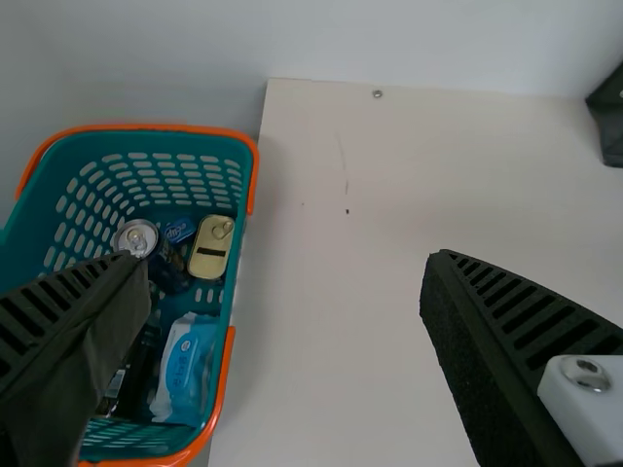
Question: Which is nearer to us in this shot, the blue packet at (180, 230) or the surface at (551, 263)?
Options: the surface at (551, 263) | the blue packet at (180, 230)
Answer: the surface at (551, 263)

Question: what's the real distance the blue packet at (180, 230) to the can at (167, 270)
Options: 20 centimetres | 11 centimetres
Answer: 11 centimetres

Question: Now determine: the light-blue pack at (186, 372) or the gold tin at (212, 246), which is farther from the camera?
Options: the gold tin | the light-blue pack
Answer: the gold tin

Question: how far away is the can at (167, 270) from the camera in this shot
Options: 51 centimetres | 107 centimetres
Answer: 51 centimetres

Question: Estimate the real-world distance between the light-blue pack at (186, 372) and the gold tin at (212, 246).
Options: 9 centimetres | 5 centimetres | 18 centimetres
Answer: 18 centimetres

Question: Depth to the surface at (421, 270), please.
Options: 46 centimetres | 99 centimetres
Answer: 46 centimetres

Question: What's the length of the vector from the surface at (551, 263) to the surface at (421, 270)?
Options: 29 centimetres | 9 centimetres | 16 centimetres
Answer: 16 centimetres

Question: How far does the surface at (109, 168) lie from the point of view of this shot?
Options: 32 centimetres | 19 centimetres | 89 centimetres | 53 centimetres
Answer: 53 centimetres

